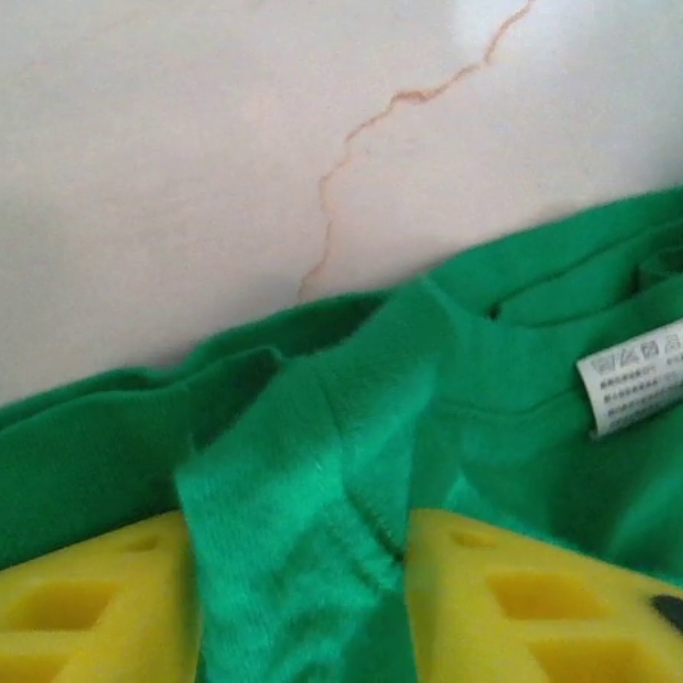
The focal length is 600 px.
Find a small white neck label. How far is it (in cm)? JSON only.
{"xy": [656, 370], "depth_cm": 12.9}
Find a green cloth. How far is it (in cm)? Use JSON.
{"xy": [329, 417], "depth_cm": 7.7}
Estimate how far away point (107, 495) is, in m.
0.081
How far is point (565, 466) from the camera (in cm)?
12.3
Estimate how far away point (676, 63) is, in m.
0.156
